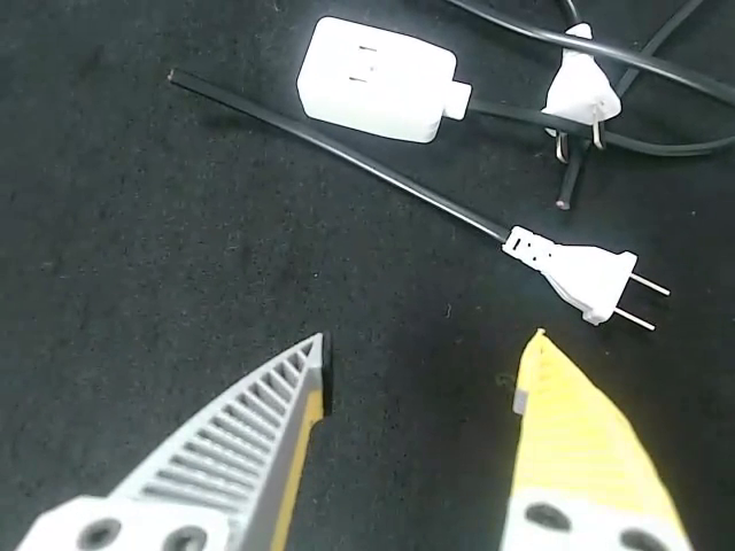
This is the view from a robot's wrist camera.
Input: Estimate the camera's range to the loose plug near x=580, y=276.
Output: 0.165 meters
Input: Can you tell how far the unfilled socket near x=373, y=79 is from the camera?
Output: 0.172 meters
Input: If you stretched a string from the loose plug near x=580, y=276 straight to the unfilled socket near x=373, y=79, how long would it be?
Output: 0.092 meters
